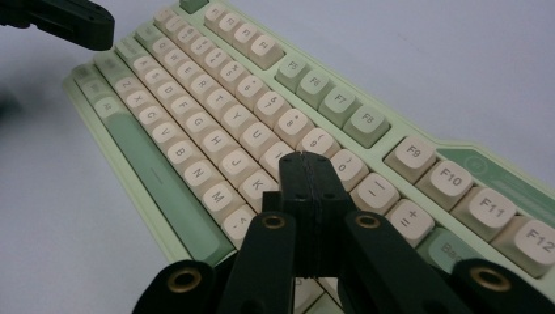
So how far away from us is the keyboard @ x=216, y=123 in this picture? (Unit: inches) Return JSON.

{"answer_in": 6.8}

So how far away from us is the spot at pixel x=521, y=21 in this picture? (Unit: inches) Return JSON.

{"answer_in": 8.5}

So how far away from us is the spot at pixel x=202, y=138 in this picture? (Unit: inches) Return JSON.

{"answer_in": 6.6}

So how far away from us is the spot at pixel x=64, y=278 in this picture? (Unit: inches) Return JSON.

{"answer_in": 6.4}

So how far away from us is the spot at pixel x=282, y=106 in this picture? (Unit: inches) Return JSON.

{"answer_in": 6.4}

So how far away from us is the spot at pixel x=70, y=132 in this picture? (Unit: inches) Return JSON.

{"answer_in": 8.6}

